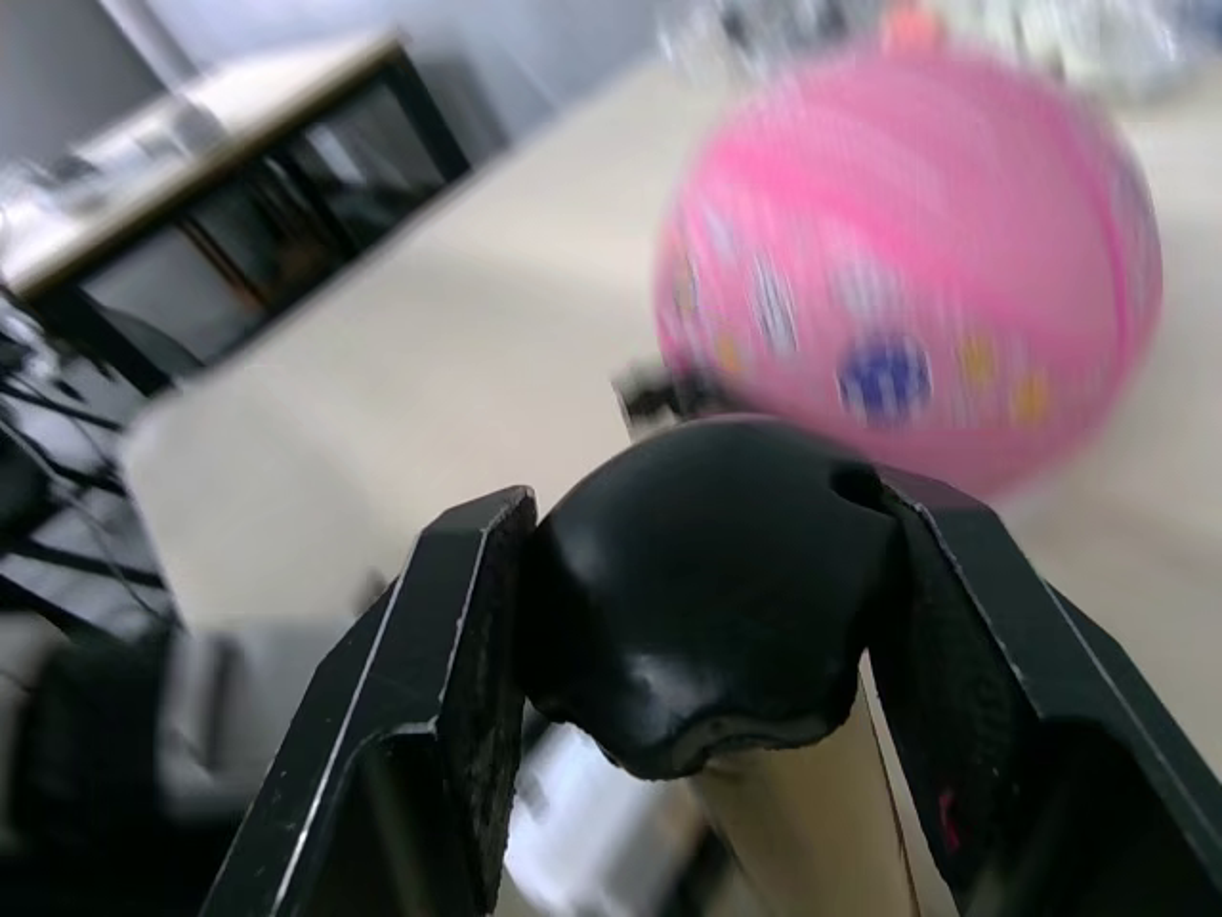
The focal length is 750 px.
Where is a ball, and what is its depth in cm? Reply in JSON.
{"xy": [909, 247], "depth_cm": 21.2}
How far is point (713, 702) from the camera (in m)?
0.066
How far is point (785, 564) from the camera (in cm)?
7.2
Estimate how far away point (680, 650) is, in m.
0.068
